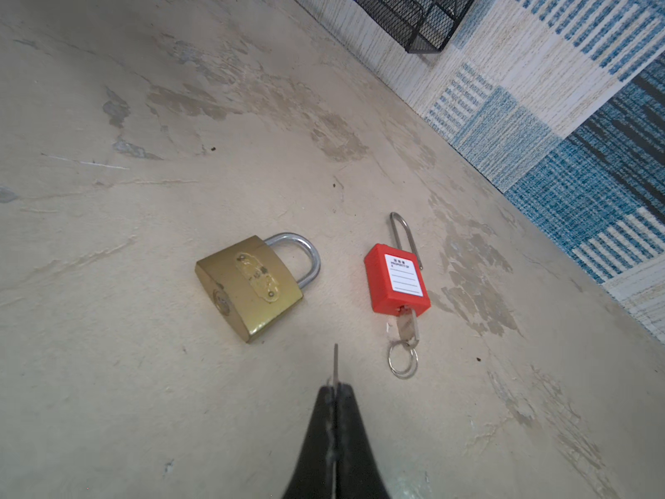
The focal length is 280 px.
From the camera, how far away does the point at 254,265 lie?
0.519 ft

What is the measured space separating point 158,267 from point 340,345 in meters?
0.111

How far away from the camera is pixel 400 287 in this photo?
19.7cm

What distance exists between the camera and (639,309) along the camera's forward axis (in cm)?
45.5

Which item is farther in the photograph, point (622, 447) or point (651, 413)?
point (651, 413)

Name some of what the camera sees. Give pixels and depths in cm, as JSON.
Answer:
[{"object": "red padlock", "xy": [397, 279], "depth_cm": 20.0}]

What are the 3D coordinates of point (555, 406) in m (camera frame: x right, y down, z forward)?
(0.187, 0.122, 0.235)

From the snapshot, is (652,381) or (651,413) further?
(652,381)

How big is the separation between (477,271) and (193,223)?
273 mm

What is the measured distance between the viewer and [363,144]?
0.340 m

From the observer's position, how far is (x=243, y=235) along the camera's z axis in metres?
0.187

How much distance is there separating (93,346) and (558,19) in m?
0.609

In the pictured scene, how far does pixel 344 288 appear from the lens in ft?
0.662

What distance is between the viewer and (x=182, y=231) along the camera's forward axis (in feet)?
0.555

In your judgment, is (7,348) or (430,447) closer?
(7,348)

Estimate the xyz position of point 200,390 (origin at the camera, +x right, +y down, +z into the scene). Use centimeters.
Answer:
(-6.0, 6.0, 13.0)

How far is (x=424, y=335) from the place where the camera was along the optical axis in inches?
8.31

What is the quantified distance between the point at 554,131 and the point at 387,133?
27.7 centimetres
